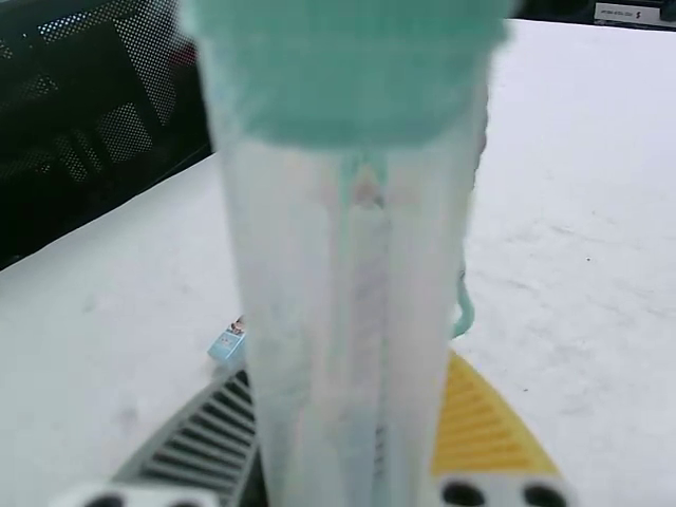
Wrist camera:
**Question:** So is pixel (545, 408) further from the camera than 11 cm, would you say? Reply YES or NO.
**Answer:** YES.

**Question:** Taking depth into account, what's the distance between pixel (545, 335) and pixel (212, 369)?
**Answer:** 19.4 cm.

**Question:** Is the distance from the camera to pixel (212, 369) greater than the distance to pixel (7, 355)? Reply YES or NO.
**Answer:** NO.

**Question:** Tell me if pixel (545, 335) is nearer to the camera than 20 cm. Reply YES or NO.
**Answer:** NO.

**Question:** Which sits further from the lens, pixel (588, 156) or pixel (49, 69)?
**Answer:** Pixel (49, 69).

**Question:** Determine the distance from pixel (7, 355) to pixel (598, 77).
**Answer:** 55.0 cm.

